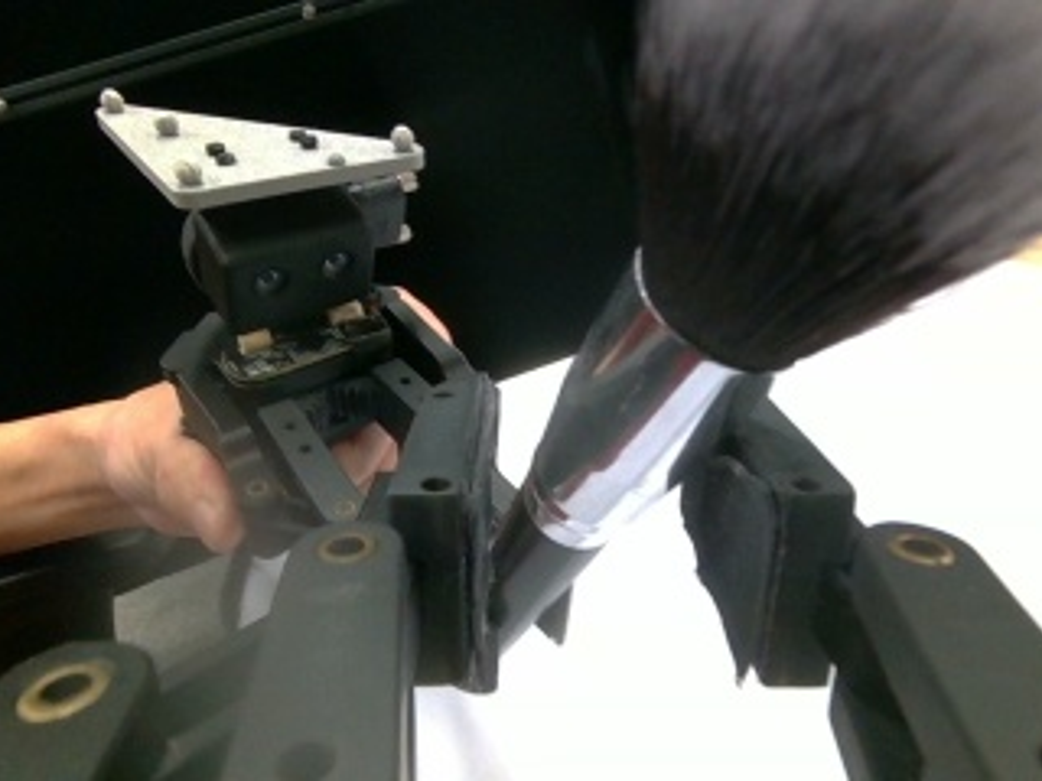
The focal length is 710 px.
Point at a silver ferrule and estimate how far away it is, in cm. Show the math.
Pixel: (639, 388)
Edges: (564, 381), (678, 449)
Size in pixels = sqrt((678 - 564)^2 + (449 - 381)^2) = 133 px
Physical size ≈ 1.6 cm
Depth = focal length * physical size / size in pixels = 710 * 1.6 / 133 = 8.5 cm
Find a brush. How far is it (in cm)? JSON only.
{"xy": [880, 138], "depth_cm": 4.8}
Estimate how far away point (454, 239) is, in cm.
111.0
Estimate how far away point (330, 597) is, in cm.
6.5
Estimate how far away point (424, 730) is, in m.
0.255
